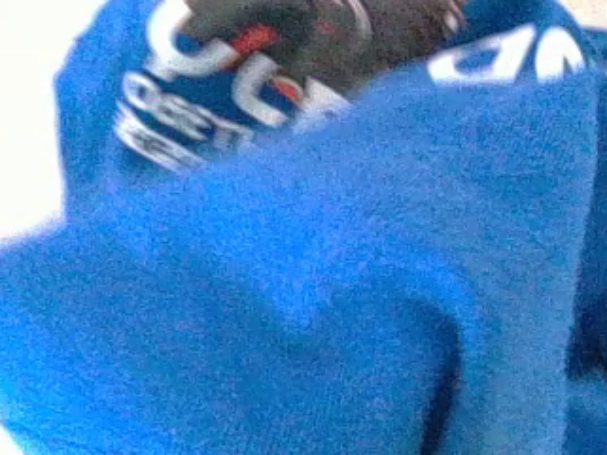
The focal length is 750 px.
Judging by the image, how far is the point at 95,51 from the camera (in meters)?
0.46

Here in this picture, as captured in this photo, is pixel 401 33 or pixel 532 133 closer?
pixel 532 133

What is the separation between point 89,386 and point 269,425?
2.3cm

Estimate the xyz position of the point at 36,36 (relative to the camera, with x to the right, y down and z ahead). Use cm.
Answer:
(-20.3, -14.6, 59.7)

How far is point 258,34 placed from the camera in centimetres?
26.7

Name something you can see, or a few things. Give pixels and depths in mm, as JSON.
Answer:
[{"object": "smoother printed graphic", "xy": [314, 16], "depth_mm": 258}]

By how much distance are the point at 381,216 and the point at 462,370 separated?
19 millimetres

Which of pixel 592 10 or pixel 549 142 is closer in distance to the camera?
pixel 549 142

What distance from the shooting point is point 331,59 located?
0.26 m

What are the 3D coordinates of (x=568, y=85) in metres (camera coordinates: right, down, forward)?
(0.040, -0.021, 0.111)

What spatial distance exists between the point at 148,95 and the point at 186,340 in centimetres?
22.1

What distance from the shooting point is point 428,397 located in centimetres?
7.3

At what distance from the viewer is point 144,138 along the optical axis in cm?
30.2

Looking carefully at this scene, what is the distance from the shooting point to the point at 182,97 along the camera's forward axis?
28.6 cm

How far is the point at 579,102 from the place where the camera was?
0.11 metres

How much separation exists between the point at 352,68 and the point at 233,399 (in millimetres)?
190

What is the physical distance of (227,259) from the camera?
8.6cm

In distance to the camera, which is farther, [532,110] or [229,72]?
[229,72]
